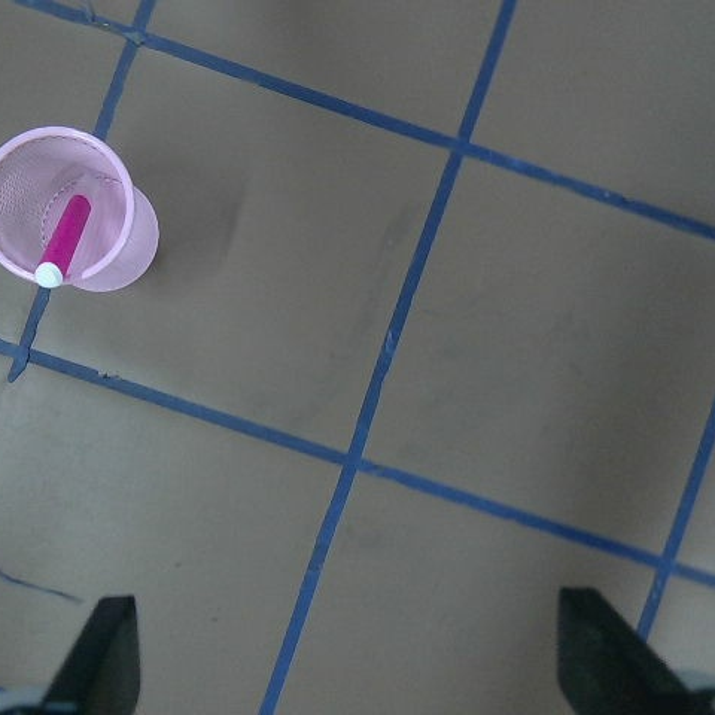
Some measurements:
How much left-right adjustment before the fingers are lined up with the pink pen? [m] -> It's 0.143 m to the left.
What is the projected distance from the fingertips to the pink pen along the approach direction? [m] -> Around 0.237 m forward.
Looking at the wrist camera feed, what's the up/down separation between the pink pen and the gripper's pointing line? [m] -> 0.090 m up relative to the gripper axis.
